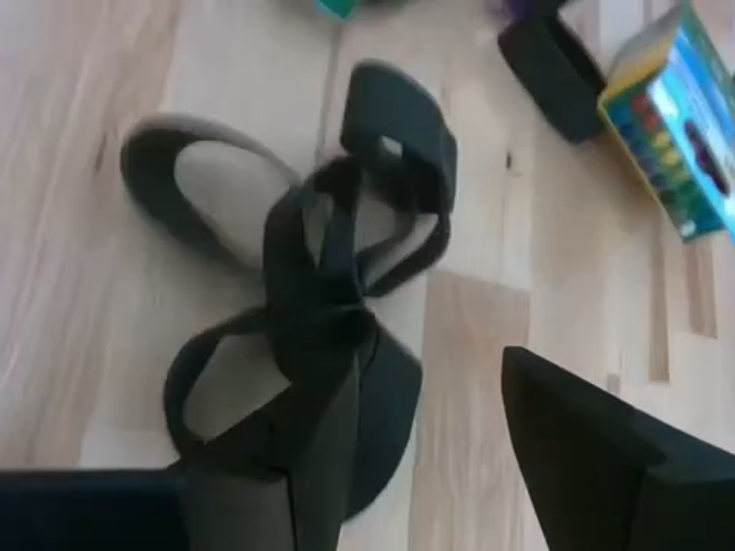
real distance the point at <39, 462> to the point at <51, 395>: 0.014 meters
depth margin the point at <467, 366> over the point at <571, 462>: 0.090 meters
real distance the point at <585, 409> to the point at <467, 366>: 0.091 meters
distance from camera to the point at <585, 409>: 0.073 meters
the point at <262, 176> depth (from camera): 0.141 meters
